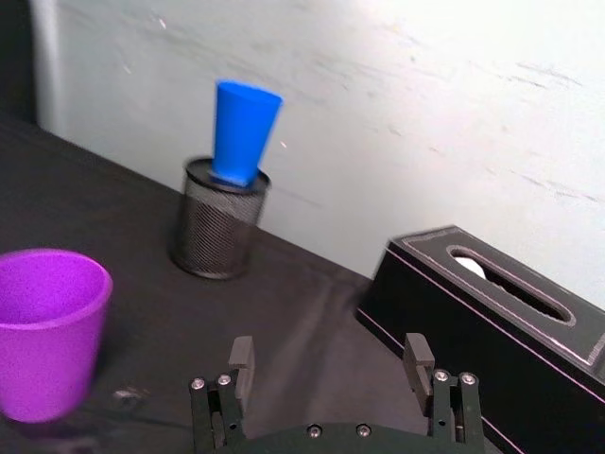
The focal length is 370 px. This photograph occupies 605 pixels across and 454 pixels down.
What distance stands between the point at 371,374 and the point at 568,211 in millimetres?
459

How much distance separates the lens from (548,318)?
0.944ft

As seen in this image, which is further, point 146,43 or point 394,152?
point 146,43

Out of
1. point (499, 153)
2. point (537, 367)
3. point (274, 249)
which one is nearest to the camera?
point (537, 367)

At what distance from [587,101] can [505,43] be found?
13.9 cm

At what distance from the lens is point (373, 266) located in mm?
731

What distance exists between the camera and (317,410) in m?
0.269

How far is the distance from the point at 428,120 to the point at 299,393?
0.490 m

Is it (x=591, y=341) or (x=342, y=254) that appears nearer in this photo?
(x=591, y=341)

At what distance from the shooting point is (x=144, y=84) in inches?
31.83

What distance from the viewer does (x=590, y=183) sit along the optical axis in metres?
0.545

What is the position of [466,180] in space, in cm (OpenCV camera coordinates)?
(27.2, -7.8, 61.2)

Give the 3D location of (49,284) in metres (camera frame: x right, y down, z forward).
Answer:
(-0.151, 0.034, 0.221)

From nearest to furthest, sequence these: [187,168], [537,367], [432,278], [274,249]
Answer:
[537,367]
[432,278]
[187,168]
[274,249]

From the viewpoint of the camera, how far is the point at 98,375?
245mm

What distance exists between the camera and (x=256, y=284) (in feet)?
1.249

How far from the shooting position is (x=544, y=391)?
0.835ft

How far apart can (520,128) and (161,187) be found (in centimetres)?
53.4

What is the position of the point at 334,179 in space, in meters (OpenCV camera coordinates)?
(0.061, -0.091, 0.703)

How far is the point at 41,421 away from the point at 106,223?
0.756ft

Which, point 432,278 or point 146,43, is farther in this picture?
point 146,43

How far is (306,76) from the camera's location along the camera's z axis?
661 millimetres

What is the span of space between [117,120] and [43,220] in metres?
0.582
